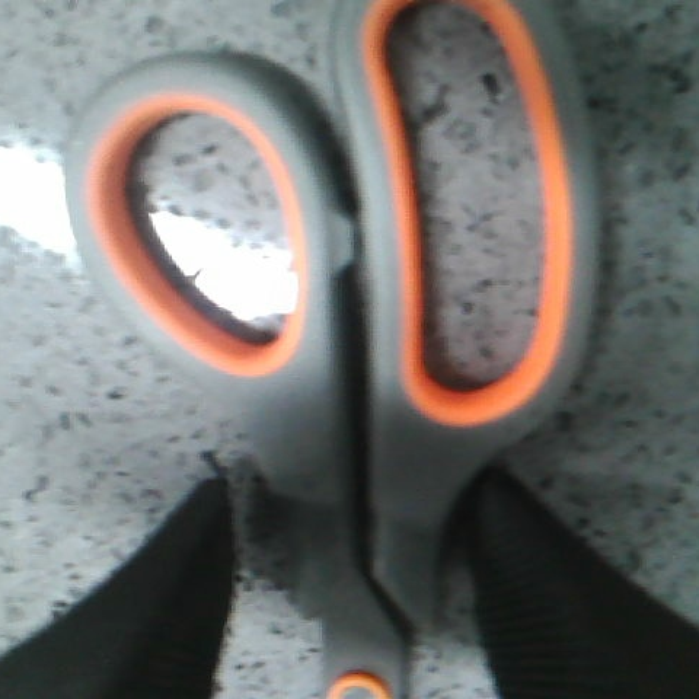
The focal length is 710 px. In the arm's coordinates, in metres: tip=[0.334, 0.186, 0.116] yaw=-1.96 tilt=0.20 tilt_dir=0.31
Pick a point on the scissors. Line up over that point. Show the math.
Scissors: at (373, 447)
Where the gripper would land: (367, 526)
Offset right in the picture ~ 0.001 m
Offset up in the picture ~ 0.013 m
Picture right, in the arm's axes = (cos(yaw), sin(yaw)) = (cos(-1.96), sin(-1.96)) = (-0.379, -0.925)
Picture up, in the arm's axes = (-sin(yaw), cos(yaw)) = (0.925, -0.379)
Move = offset right * picture right + offset up * picture up = 0.001 * (-0.379, -0.925) + 0.013 * (0.925, -0.379) = (0.012, -0.006) m
Goal = tip + move = (0.334, 0.186) + (0.012, -0.006) = (0.346, 0.180) m
Length of the move = sqrt(0.012**2 + (-0.006)**2) = 0.013 m
Lined up before moving (within 0.02 m)? 0.013 < 0.02, so yes
